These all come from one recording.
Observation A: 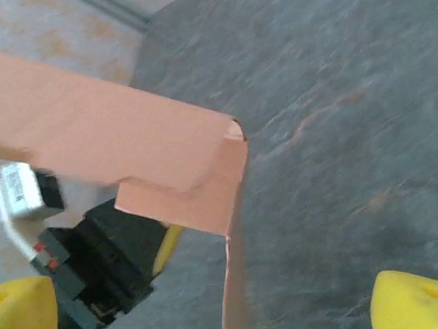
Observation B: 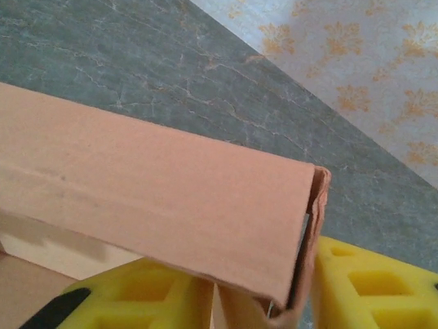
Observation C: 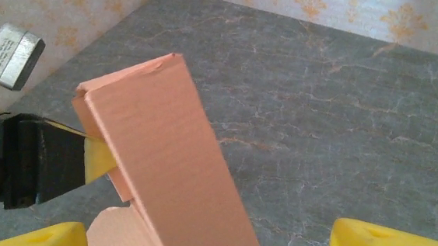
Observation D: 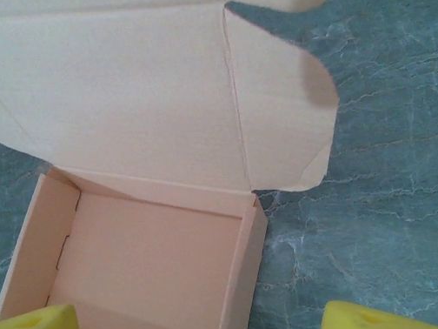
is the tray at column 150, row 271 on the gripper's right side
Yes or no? No.
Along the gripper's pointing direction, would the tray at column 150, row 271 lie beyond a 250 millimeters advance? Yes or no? No.
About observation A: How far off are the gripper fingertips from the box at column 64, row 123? The gap is 100 millimeters.
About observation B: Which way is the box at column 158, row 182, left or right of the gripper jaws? That's left.
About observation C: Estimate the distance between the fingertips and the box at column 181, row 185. Around 38 millimeters, I'd say.
